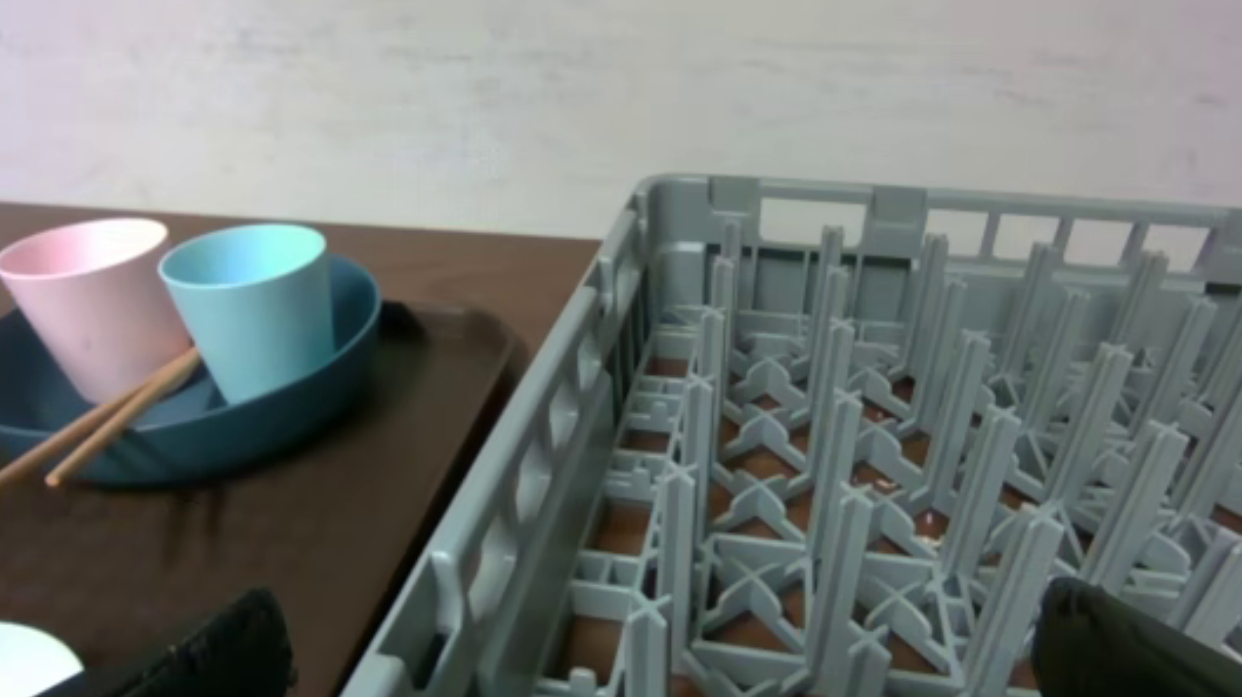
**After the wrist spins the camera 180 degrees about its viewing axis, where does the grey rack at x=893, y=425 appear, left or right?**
Left.

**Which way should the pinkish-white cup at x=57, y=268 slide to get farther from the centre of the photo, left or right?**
Left.

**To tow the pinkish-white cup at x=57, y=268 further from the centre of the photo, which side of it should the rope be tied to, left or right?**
Left.

